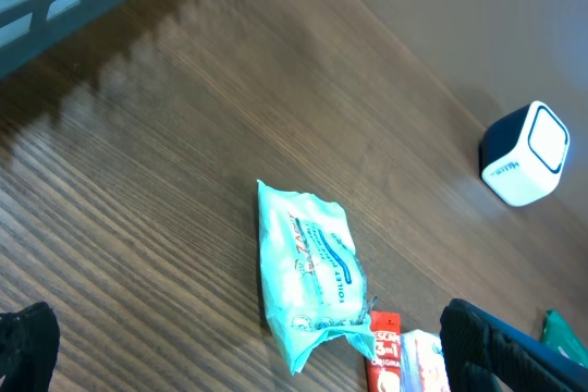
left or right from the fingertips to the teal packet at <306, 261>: right
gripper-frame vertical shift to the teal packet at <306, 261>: 2.2 inches down
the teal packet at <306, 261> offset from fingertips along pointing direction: 4.1 inches
